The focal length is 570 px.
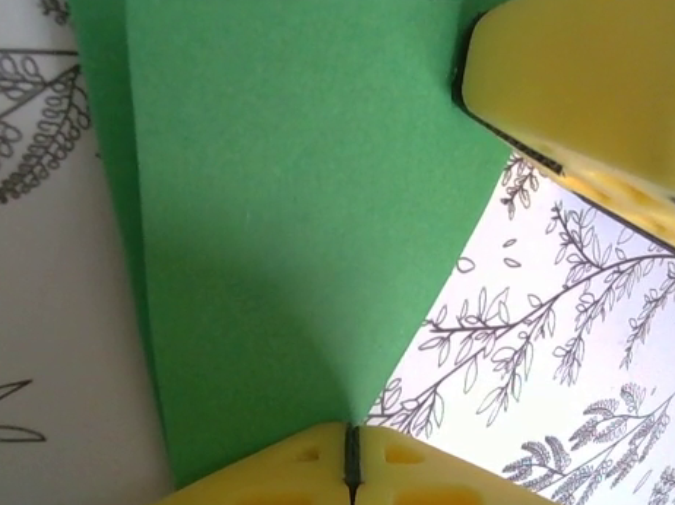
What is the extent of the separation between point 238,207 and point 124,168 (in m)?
0.015

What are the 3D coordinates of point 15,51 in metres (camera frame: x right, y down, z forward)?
(-0.032, -0.020, 0.056)

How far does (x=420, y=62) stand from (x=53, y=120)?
52 millimetres

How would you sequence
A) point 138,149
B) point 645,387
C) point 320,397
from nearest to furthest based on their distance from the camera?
point 138,149, point 320,397, point 645,387

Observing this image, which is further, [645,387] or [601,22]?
[645,387]

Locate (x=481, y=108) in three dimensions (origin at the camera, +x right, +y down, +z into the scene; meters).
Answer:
(0.022, -0.022, 0.087)

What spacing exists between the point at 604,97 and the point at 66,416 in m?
0.077

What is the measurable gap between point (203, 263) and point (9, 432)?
2.9cm

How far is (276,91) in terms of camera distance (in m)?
0.073

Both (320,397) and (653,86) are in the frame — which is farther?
(320,397)

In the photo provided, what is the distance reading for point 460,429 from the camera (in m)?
0.115

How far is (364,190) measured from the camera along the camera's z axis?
0.279 ft

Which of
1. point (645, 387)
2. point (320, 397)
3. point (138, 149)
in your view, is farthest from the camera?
point (645, 387)

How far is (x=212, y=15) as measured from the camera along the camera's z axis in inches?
2.59

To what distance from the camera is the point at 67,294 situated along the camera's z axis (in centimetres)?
6.5

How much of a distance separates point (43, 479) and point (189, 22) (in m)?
0.056

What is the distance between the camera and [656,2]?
0.067 meters

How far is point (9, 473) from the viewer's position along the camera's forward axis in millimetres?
65

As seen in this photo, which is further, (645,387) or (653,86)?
(645,387)

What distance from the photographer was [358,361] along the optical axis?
0.302 feet

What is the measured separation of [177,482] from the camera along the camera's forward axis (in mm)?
77

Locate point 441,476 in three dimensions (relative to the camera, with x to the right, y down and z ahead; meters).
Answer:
(0.013, 0.029, 0.073)
